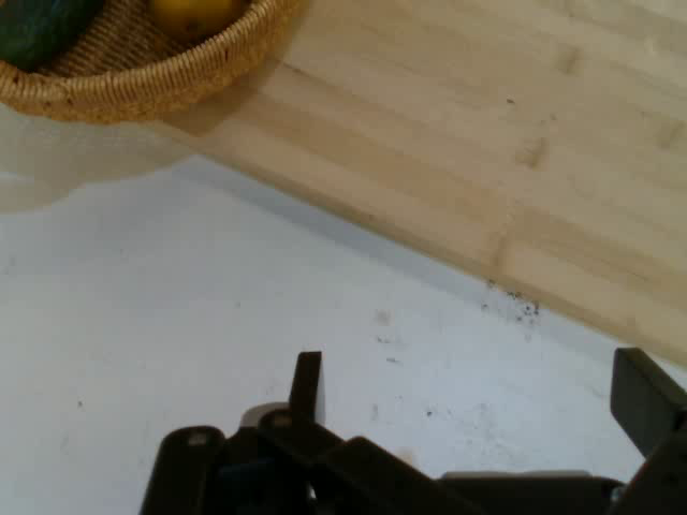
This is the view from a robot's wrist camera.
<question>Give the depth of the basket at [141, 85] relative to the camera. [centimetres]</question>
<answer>32.7</answer>
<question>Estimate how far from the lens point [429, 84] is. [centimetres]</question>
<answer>42.9</answer>
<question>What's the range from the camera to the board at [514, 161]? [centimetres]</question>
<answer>41.0</answer>
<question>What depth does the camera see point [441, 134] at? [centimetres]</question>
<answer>41.7</answer>
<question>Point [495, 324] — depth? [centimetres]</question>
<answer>37.9</answer>
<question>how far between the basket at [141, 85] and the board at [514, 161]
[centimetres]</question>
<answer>22.6</answer>
